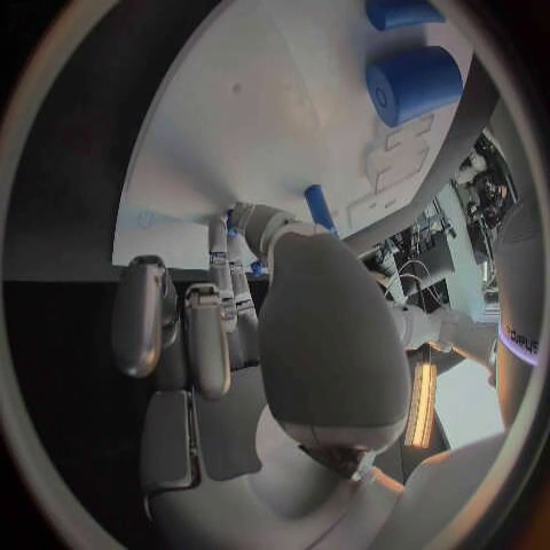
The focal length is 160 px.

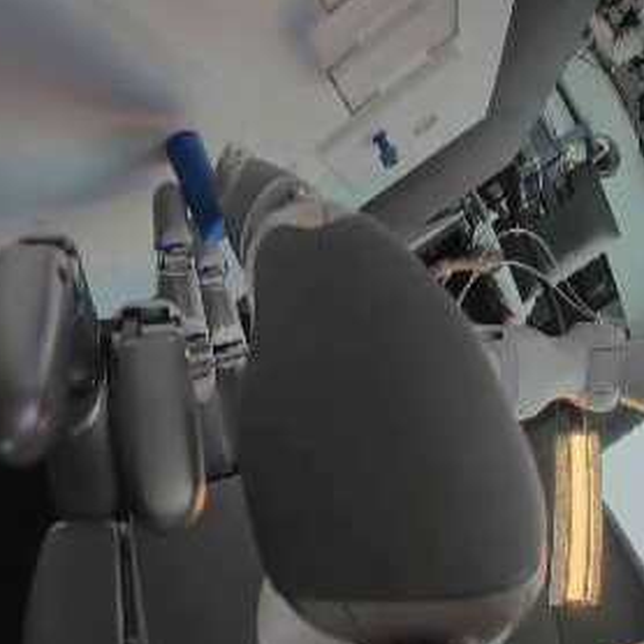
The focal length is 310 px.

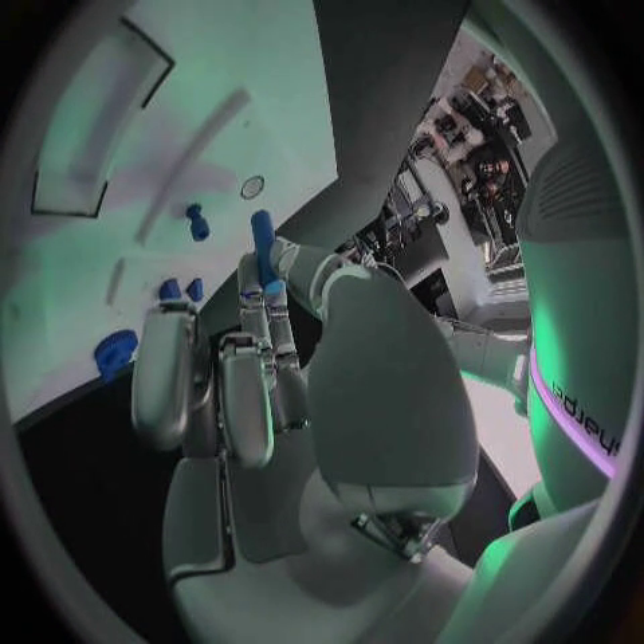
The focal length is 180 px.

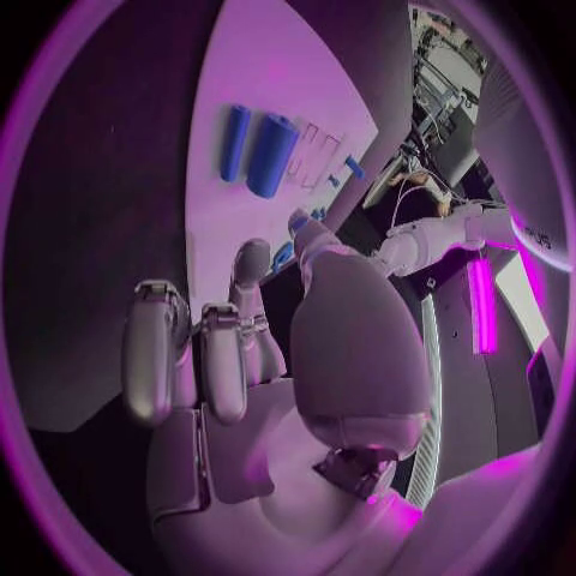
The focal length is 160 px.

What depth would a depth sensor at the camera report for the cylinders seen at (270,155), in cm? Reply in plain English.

About 11.6 cm from the camera.

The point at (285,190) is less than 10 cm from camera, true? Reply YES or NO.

NO

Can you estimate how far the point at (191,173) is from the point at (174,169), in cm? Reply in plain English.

approx 1.4 cm

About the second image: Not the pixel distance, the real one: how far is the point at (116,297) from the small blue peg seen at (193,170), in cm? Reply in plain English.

They're about 16.7 cm apart.

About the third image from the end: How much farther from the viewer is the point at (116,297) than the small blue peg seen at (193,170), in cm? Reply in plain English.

My estimate is 11.2 cm.

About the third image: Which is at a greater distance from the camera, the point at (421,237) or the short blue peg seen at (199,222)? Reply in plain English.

Looks like the point at (421,237).

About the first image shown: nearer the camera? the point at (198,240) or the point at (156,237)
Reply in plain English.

I'd say the point at (156,237).

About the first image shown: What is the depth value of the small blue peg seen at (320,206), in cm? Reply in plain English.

I'd estimate 12.1 cm.

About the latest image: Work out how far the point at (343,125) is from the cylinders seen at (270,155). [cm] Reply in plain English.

15.9 cm or so.

